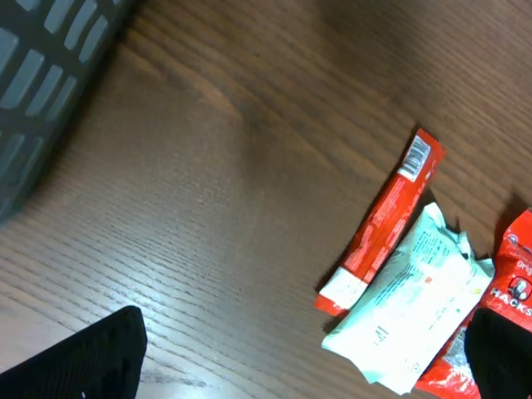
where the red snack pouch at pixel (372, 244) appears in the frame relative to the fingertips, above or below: Above.
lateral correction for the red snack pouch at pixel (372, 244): Right.
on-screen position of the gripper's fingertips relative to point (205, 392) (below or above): Above.
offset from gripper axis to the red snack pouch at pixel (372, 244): 0.053 metres right, 0.075 metres down.
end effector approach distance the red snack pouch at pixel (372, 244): 0.156 metres.
